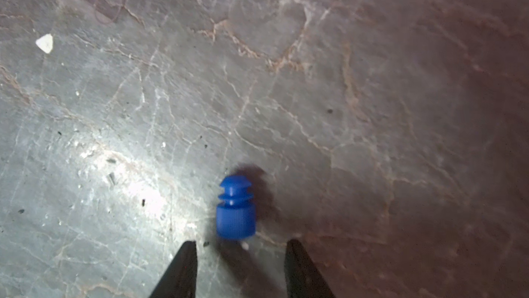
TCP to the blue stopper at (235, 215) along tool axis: 0.8 centimeters.
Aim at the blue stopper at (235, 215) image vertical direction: Up.
